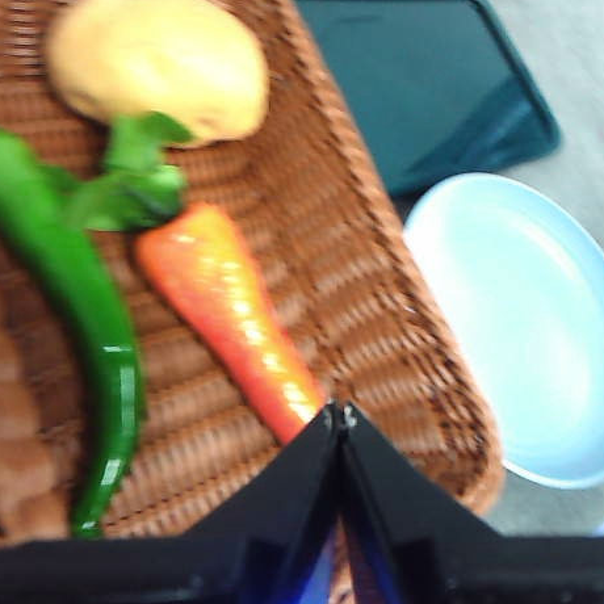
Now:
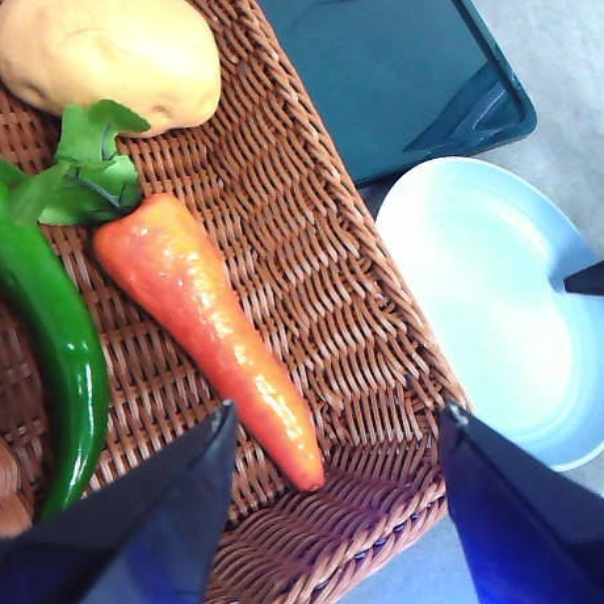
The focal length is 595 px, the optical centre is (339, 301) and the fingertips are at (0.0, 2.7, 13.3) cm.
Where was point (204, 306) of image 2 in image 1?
[239, 314]
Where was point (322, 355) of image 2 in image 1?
[348, 364]
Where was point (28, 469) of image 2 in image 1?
[63, 467]
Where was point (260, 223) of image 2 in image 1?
[294, 235]
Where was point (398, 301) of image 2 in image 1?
[426, 314]
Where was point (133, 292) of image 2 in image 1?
[171, 297]
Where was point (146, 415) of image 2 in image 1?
[176, 418]
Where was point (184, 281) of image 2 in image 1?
[221, 289]
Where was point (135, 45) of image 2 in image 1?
[185, 59]
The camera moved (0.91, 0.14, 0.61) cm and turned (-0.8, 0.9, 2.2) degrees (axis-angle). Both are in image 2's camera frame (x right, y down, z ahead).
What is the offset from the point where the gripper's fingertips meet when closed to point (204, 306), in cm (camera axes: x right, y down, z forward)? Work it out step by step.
Match in image 1: (239, 314)
Lens distortion: small
Corrected for the turn = (239, 314) rotated by (0.8, -0.9, -2.2) degrees = (230, 310)
Parallax in x = 230 - 204 = 26 px
Pixels from centre = 230 - 339 = -109 px
Depth = (focal length * move right - pixels from centre * move ahead) / parallax = (595 * 0.91 - (-109) * 0.61) / 26 = (541.45 - (-66.49)) / 26 = 607.94 / 26 = 23.4 cm
Right of the camera = (x - centre x) * depth / focal length = (204 - 339) * 23.4 / 595 = -5.3 cm
Down from the camera = (y - centre y) * depth / focal length = (306 - 301) * 23.4 / 595 = 0.2 cm
Offset = (right, down, depth) - fingertips = (-5.3, 0.2, 23.4) - (0.0, 2.7, 13.3) = (-5.3, -2.5, 10.1) cm
Is that point where the fingertips would close? no
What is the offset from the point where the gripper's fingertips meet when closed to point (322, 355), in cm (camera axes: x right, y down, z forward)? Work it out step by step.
Match in image 1: (348, 364)
Lens distortion: small
Corrected for the turn = (348, 364) rotated by (0.8, -0.9, -2.2) degrees = (341, 355)
Parallax in x = 341 - 322 = 19 px
Pixels from centre = 341 - 339 = 2 px
Depth = (focal length * move right - pixels from centre * move ahead) / parallax = (595 * 0.91 - 2 * 0.61) / 19 = (541.45 - 1.22) / 19 = 540.23 / 19 = 28.4 cm
Right of the camera = (x - centre x) * depth / focal length = (322 - 339) * 28.4 / 595 = -0.8 cm
Down from the camera = (y - centre y) * depth / focal length = (355 - 301) * 28.4 / 595 = 2.6 cm
Offset = (right, down, depth) - fingertips = (-0.8, 2.6, 28.4) - (0.0, 2.7, 13.3) = (-0.8, -0.1, 15.1) cm
Is that point where the fingertips would close? no
